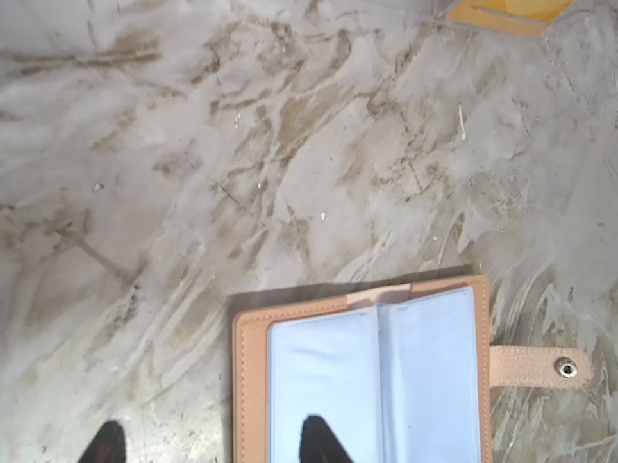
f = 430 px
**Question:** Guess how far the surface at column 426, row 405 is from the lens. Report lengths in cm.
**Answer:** Looks like 23.6 cm.

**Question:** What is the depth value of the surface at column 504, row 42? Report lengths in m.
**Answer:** Around 0.289 m.

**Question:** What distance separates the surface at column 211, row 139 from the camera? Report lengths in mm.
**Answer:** The surface at column 211, row 139 sits about 169 mm away.

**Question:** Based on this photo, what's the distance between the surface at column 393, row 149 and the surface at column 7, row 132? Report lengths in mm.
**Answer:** Just about 177 mm.

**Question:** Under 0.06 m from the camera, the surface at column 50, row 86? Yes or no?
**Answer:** no

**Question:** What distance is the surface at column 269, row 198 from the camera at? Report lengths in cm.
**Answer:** It's about 18.7 cm away.

